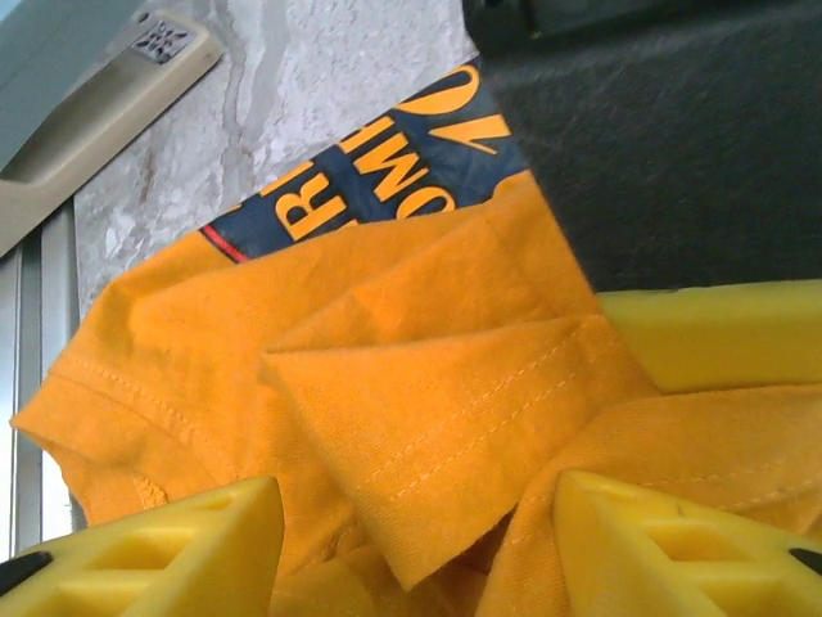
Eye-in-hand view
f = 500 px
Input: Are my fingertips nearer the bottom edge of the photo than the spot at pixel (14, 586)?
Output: No.
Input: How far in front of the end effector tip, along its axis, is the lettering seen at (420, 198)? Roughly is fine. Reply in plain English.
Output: Counting only the direction the gripper points, the lettering seen at (420, 198) is ahead of the jaw tips by 113 millimeters.
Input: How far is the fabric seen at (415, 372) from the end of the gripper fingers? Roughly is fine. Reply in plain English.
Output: Straight-line range from the fingertips to the fabric seen at (415, 372): 24 millimeters.
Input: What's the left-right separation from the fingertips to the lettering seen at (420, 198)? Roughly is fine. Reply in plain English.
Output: The horizontal offset in the image from the tool tip to the lettering seen at (420, 198) is 2 millimeters to the right.
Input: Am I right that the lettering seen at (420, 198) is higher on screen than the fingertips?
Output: Yes.
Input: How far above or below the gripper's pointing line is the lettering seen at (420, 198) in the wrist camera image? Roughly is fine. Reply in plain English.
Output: From the hand camera's perspective, the lettering seen at (420, 198) is offset from the gripper centerline by 30 millimeters up.
